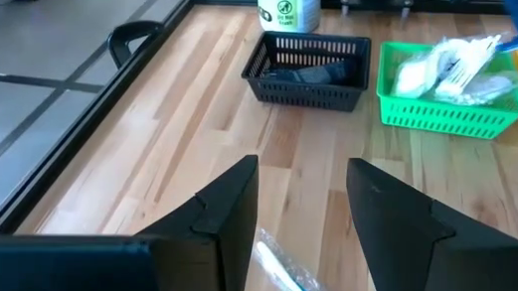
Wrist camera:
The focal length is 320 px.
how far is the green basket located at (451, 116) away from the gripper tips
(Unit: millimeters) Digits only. 311
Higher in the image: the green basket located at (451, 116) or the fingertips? the green basket located at (451, 116)
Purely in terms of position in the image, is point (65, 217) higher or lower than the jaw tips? lower
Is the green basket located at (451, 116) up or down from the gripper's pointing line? down
